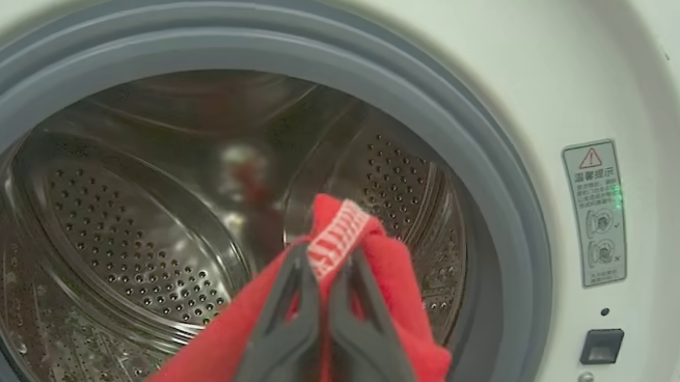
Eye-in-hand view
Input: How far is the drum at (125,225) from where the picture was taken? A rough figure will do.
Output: 0.55 meters, roughly.
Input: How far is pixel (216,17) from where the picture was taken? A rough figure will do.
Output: 0.19 meters, roughly.
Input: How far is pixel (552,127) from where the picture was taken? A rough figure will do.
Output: 0.23 meters, roughly.
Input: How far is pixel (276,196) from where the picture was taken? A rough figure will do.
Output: 0.57 meters, roughly.
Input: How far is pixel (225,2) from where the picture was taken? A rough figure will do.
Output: 0.18 meters, roughly.
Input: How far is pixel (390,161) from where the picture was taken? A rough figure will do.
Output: 0.55 meters, roughly.
